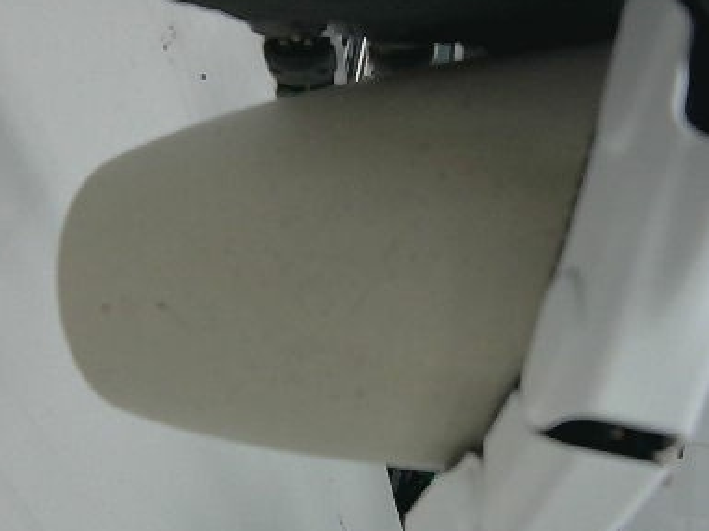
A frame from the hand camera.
i need the depth for the spot at (318, 182)
A rough figure will do. around 5 inches
Next, the distance between the spot at (318, 182) and the spot at (494, 457). A rough figure will do. around 2 inches
In three-dimensional space, how far apart are the spot at (141, 320) and the spot at (503, 504)? A rough figure will do. around 3 inches
what depth is the spot at (628, 231) at
A rough figure will do. around 3 inches
The spot at (160, 429) from the spot at (628, 231), distance? A rough figure will do. around 18 inches
Determine the additional camera distance of the spot at (160, 429) over the spot at (503, 504). A rough figure will do. around 16 inches
how far away is the spot at (526, 270) from the camera in this shot
A rough figure will do. around 4 inches
Compute the depth of the spot at (141, 320) in camera coordinates. A rough figure will do. around 6 inches
